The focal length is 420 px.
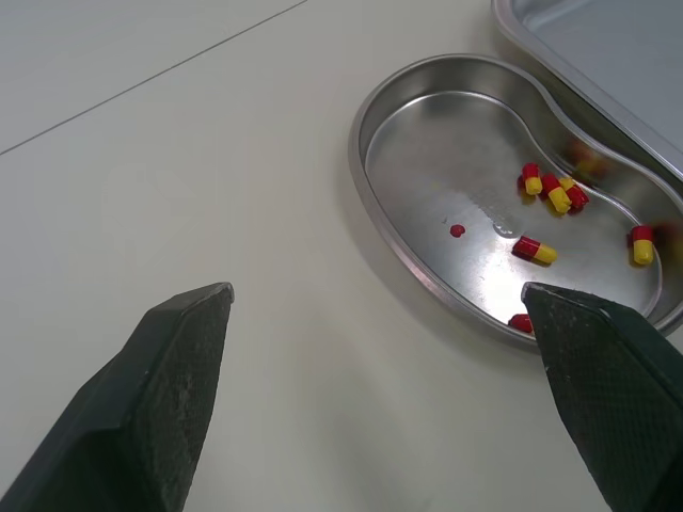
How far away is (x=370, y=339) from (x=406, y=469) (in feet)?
0.183

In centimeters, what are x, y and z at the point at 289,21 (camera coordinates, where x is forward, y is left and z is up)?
(30.2, 4.4, 17.1)

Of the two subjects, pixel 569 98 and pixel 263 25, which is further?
pixel 263 25

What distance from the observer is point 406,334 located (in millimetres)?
193

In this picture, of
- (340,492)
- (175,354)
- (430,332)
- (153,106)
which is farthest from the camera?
(153,106)

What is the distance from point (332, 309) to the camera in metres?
0.201

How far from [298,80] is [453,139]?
0.362 ft

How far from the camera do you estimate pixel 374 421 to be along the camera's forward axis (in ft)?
0.575

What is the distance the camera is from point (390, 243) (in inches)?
7.49

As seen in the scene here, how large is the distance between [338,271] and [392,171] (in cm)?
6.6

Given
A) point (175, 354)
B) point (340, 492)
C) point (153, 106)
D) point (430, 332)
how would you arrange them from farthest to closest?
point (153, 106) > point (430, 332) > point (340, 492) > point (175, 354)

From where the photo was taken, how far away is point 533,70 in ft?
0.774

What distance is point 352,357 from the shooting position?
18.9 cm

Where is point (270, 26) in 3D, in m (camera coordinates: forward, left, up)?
(0.303, 0.058, 0.168)

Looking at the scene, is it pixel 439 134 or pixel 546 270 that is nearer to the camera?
pixel 546 270

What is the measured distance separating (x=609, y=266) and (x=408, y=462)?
131 mm

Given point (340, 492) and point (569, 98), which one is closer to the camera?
point (340, 492)

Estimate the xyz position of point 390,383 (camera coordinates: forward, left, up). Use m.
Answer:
(0.182, -0.018, -0.056)

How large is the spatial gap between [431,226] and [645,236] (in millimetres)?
98

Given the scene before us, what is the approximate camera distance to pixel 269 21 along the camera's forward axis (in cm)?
30.5

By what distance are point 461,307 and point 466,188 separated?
77 millimetres

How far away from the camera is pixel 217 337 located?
0.090 m

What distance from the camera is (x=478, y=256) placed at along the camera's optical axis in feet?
0.680
